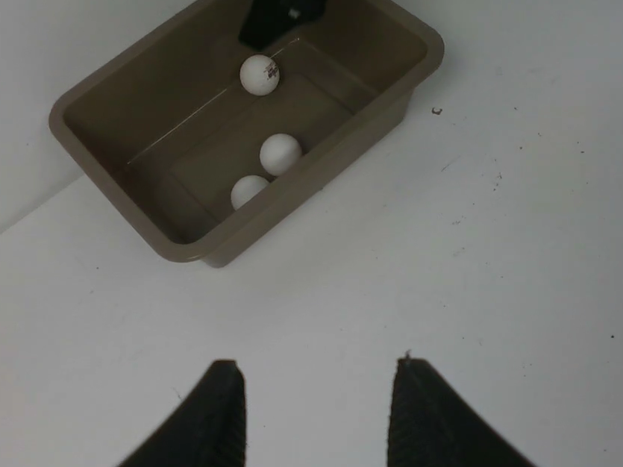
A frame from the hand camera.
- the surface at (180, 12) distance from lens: 639 mm.
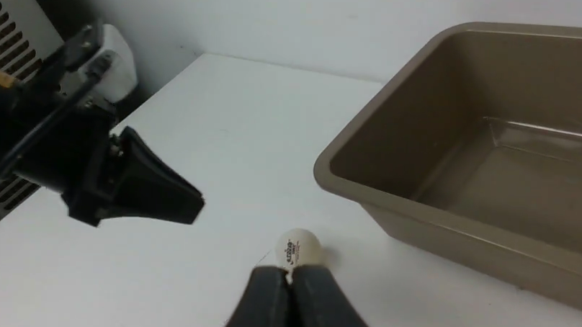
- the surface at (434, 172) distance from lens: 604 mm.
